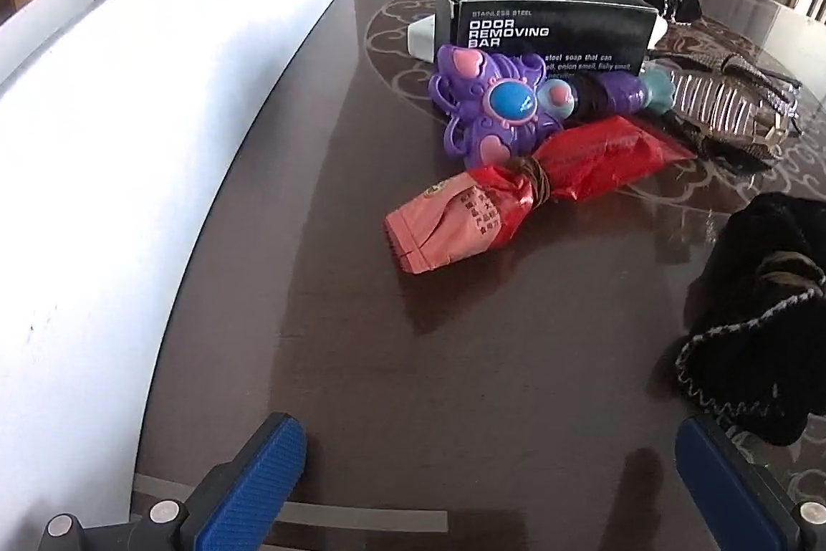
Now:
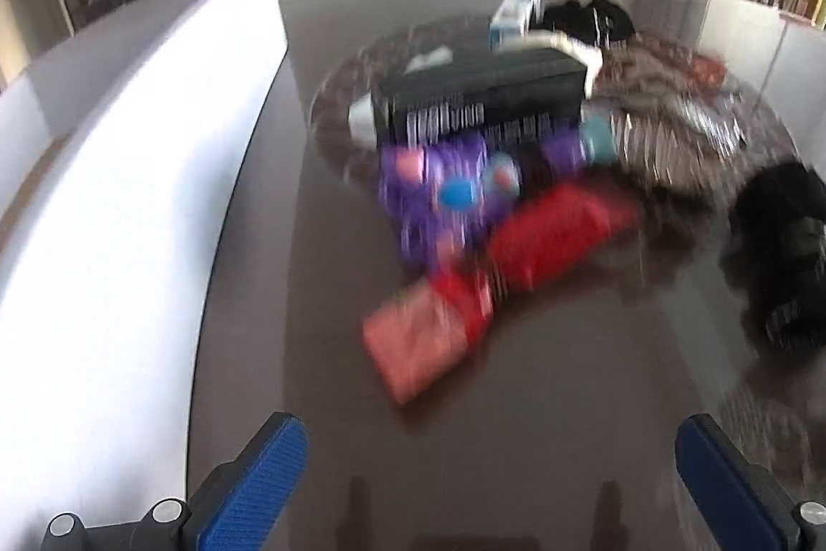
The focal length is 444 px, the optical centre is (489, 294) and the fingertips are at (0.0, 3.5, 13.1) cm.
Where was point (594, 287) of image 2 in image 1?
[631, 227]
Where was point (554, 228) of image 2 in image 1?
[605, 149]
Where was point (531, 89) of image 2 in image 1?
[598, 21]
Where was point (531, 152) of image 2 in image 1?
[589, 82]
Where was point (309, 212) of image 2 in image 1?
[352, 112]
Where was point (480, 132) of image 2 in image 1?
[540, 56]
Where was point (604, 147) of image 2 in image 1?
[662, 93]
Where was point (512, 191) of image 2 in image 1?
[566, 110]
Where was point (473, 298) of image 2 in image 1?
[513, 196]
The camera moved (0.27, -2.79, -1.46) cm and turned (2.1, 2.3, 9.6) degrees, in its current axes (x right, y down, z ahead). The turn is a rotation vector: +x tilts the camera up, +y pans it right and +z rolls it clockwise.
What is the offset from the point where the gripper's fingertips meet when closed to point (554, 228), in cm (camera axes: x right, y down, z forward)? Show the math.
Same point in image 1: (605, 149)
Lens distortion: too large to triangulate
Depth ~ 17.3 cm
Right of the camera = (x - centre x) * depth / focal length = (554 - 489) * 17.3 / 444 = 2.5 cm
Down from the camera = (y - centre y) * depth / focal length = (228 - 294) * 17.3 / 444 = -2.6 cm
Offset = (right, down, depth) - fingertips = (2.5, -2.6, 17.3) - (0.0, 3.5, 13.1) = (2.5, -6.1, 4.2) cm
Is that point where the fingertips would close? no
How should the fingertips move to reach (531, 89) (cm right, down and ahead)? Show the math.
Same point in image 1: (598, 21)
Lens distortion: too large to triangulate
Depth ~ 19.9 cm
Right of the camera ~ 2.0 cm
Down from the camera ~ -9.9 cm
Offset = (right, down, depth) - fingertips = (2.0, -9.9, 19.9) - (0.0, 3.5, 13.1) = (2.0, -13.4, 6.8) cm
Is that point where the fingertips would close? no
